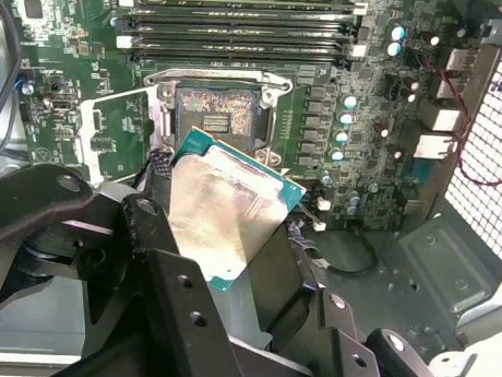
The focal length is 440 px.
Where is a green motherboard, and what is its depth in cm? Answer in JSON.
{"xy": [302, 72], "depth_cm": 29.3}
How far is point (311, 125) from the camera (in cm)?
31.2
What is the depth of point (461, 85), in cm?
28.0
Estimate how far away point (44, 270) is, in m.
0.107
